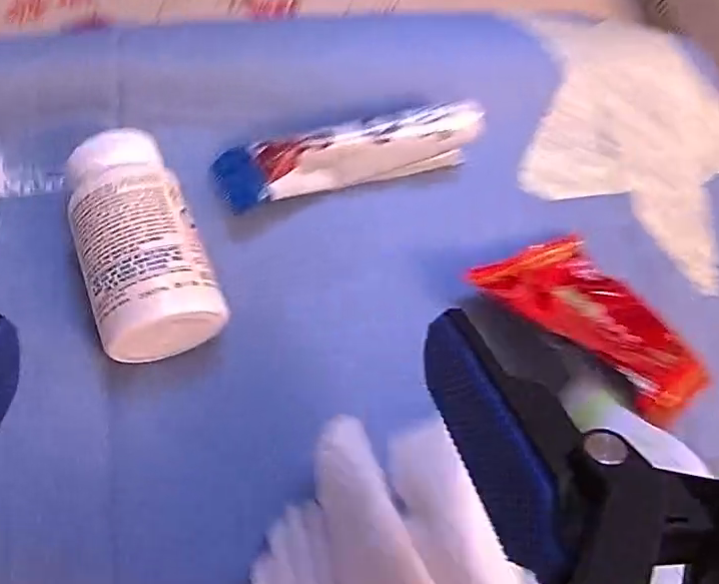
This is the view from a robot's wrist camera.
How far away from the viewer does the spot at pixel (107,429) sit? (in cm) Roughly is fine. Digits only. 21
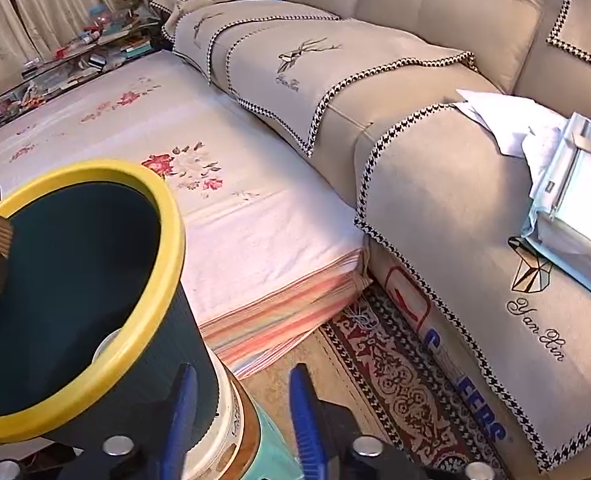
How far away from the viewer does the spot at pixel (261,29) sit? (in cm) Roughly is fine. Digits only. 115
